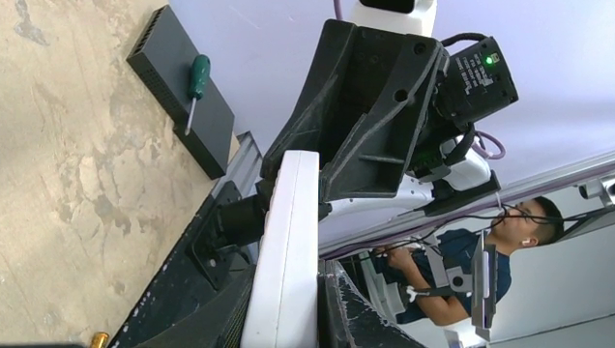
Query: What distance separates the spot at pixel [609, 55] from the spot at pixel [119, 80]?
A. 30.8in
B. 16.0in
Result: A.
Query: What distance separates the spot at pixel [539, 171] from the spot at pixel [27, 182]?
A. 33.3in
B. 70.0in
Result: A.
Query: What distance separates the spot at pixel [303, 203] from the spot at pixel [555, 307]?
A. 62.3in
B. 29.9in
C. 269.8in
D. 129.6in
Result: D.
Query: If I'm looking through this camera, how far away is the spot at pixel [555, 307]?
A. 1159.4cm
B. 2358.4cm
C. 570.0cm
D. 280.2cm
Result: D.
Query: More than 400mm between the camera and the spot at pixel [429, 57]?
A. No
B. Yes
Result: A.
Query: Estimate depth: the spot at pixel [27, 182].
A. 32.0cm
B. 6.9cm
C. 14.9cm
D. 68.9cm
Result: A.
